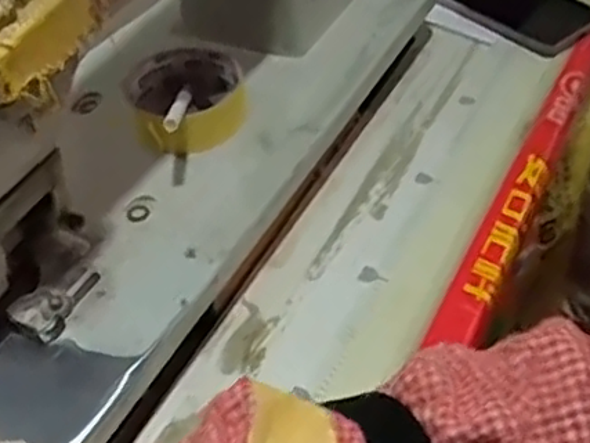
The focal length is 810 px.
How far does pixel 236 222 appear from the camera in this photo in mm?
494

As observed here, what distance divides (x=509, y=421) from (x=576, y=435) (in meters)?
0.026

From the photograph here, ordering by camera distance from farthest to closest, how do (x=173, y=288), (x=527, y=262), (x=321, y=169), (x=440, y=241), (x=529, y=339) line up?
(x=527, y=262)
(x=321, y=169)
(x=440, y=241)
(x=173, y=288)
(x=529, y=339)

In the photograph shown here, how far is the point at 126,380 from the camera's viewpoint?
41.3cm

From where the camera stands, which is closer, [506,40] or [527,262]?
[506,40]

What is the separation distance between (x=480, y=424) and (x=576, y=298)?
2.774ft

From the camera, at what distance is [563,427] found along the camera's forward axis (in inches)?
10.16

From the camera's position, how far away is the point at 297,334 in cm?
48.7

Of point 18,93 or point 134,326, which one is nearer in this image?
point 18,93

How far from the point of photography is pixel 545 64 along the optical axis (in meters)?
0.673

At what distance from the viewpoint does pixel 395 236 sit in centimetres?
54.7

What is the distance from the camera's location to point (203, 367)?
18.77 inches

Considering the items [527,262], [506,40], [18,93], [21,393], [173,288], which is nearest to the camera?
[18,93]

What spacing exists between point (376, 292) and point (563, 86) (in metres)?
0.259

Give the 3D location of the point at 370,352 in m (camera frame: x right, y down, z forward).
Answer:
(0.045, 0.078, 0.484)

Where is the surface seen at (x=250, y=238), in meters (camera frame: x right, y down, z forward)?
(-0.027, 0.010, 0.491)

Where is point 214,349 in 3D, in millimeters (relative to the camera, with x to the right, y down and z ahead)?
(-48, 76, 483)

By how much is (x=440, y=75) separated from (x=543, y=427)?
46.2 cm

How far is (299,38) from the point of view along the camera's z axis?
23.36 inches

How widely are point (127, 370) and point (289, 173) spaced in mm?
180

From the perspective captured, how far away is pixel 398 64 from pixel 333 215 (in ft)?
0.600

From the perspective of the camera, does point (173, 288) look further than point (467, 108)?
No

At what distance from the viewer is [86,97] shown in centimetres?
58.1
